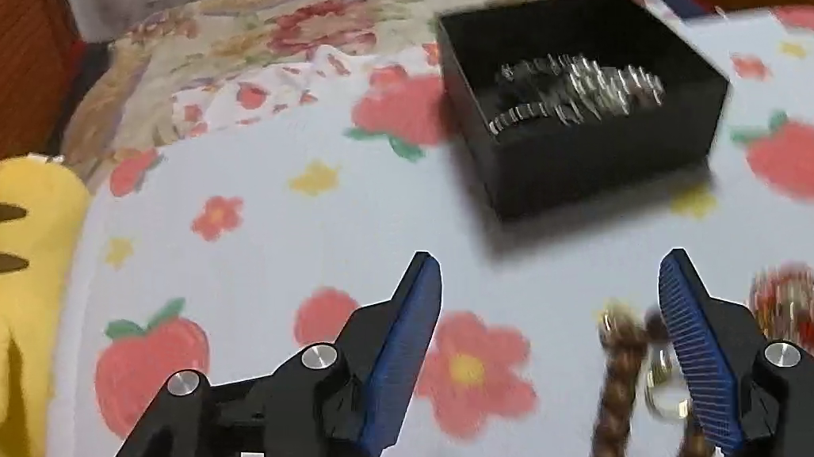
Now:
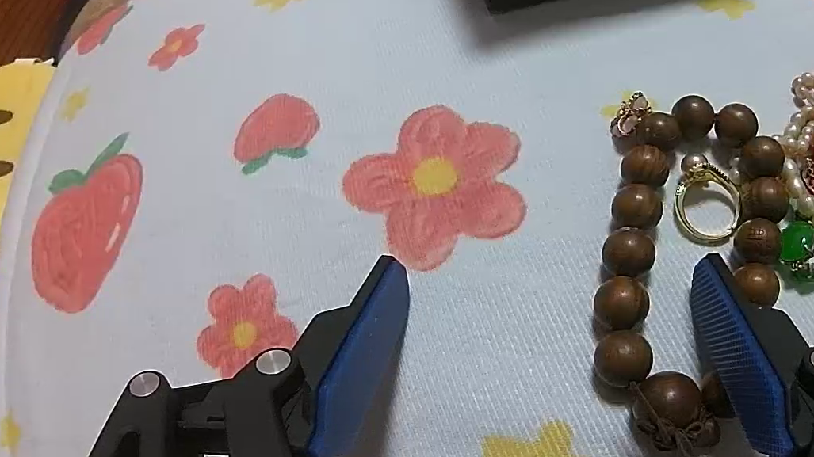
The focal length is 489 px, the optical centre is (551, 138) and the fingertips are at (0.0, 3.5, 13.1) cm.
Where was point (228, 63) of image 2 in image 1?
[273, 246]
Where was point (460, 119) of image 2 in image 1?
[483, 322]
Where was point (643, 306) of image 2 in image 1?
out of view
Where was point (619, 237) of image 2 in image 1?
[604, 418]
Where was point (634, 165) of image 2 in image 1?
[614, 365]
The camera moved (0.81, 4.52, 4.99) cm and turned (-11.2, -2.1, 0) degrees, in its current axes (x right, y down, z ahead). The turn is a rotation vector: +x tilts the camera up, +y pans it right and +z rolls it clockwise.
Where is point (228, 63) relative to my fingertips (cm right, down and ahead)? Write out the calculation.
Match in image 1: (273, 246)
Lens distortion: too large to triangulate
Depth ≈ 18.1 cm
Right of the camera ≈ -14.4 cm
Down from the camera ≈ -3.3 cm
Offset = (right, down, depth) - fingertips = (-14.4, -3.3, 18.1) - (0.0, 3.5, 13.1) = (-14.4, -6.8, 5.0) cm
If I closed now, would that point be between the fingertips? no
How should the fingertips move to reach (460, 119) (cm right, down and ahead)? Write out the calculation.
Match in image 1: (483, 322)
Lens distortion: too large to triangulate
Depth ≈ 15.9 cm
Right of the camera = (x - centre x) · depth / focal length = (460 - 551) · 15.9 / 489 = -3.0 cm
Down from the camera = (y - centre y) · depth / focal length = (119 - 138) · 15.9 / 489 = -0.6 cm
Offset = (right, down, depth) - fingertips = (-3.0, -0.6, 15.9) - (0.0, 3.5, 13.1) = (-3.0, -4.1, 2.8) cm
If I closed now, would that point be between the fingertips? no
